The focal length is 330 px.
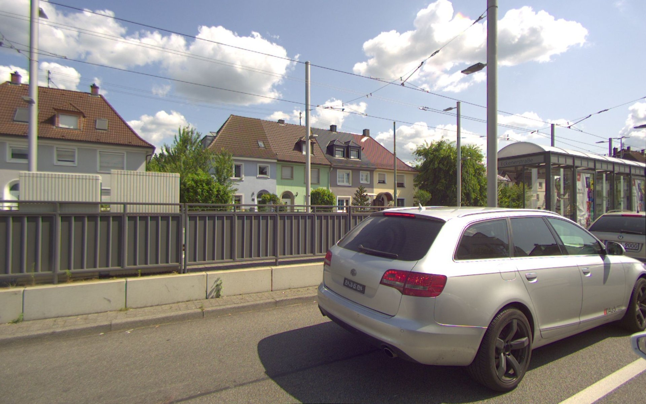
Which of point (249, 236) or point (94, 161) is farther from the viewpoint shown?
point (94, 161)

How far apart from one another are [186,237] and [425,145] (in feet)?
139

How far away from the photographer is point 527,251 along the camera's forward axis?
356cm

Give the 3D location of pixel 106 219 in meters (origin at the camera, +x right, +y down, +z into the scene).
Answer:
(-2.82, 0.19, 4.26)

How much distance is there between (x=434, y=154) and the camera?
4130cm

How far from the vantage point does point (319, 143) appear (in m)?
38.4

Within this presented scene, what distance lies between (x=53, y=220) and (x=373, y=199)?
36480mm

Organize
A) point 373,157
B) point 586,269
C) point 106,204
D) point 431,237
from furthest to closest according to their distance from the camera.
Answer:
point 373,157 > point 106,204 > point 586,269 > point 431,237

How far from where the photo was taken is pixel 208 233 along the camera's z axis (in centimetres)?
494

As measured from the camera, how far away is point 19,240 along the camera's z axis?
3836mm

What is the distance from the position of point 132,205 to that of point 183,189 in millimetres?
21069

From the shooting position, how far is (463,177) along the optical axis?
3973cm

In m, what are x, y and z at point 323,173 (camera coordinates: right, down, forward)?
(-0.26, -3.18, 35.93)

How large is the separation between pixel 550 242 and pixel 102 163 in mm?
30136

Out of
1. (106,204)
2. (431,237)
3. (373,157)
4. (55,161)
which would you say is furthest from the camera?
(373,157)

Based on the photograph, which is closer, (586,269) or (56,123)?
(586,269)

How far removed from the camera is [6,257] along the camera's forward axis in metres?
3.78

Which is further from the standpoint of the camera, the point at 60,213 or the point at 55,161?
the point at 55,161

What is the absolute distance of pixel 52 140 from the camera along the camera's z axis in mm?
24118

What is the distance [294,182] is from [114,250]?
3002cm

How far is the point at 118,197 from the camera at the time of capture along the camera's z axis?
14.4 ft

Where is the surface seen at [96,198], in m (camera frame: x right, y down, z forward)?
(-3.06, -0.08, 4.42)

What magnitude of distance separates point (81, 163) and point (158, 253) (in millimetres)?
26419
